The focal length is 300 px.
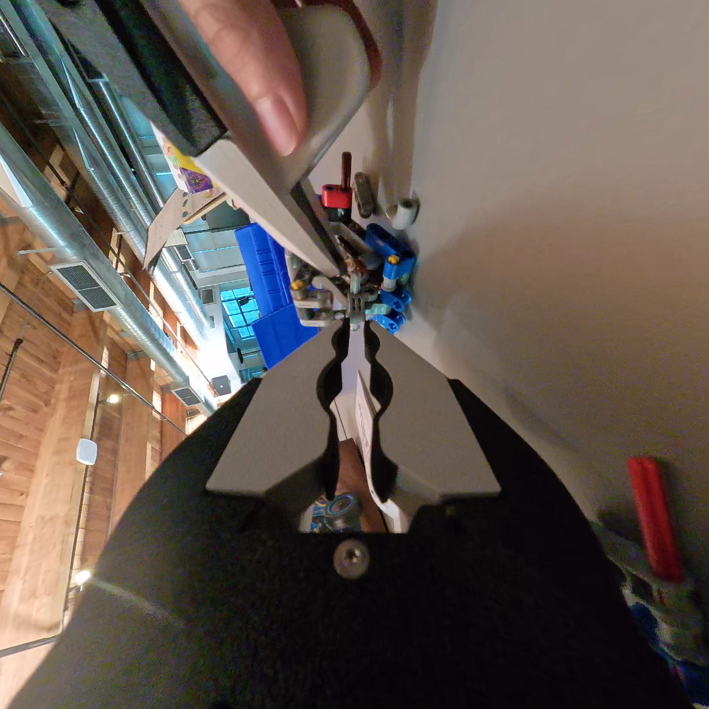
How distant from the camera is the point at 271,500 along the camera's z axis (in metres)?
0.063

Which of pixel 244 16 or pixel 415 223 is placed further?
pixel 415 223

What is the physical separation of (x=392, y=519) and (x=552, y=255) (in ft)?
1.017

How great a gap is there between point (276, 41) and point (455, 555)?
127mm

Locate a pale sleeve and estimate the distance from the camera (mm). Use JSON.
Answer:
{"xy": [406, 211], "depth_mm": 119}

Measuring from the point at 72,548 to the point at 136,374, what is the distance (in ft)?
9.223

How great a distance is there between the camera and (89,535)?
3.381m

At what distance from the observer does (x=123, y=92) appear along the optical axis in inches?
3.06

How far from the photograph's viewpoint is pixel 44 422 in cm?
318.8

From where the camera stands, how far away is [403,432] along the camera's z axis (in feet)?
0.257

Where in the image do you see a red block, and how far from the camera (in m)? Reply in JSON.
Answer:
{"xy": [337, 195], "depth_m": 0.145}

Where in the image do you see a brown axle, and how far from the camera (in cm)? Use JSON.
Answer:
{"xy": [346, 168], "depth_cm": 14.8}

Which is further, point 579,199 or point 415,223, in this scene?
point 415,223

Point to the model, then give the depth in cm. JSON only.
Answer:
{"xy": [357, 303], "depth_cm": 14.4}

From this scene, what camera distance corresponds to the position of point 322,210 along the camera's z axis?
0.138m

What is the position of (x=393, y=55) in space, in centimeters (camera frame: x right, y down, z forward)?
(1.5, -11.3, 11.3)

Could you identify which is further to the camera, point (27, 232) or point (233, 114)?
point (27, 232)

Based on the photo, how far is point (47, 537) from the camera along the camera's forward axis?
8.684 feet

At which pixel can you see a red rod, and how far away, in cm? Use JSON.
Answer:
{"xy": [654, 518], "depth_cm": 5.8}

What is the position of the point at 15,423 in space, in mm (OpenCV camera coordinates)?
(-3280, 666, 2877)

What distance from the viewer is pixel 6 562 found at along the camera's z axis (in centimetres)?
248.8

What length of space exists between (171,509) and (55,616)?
3906 millimetres
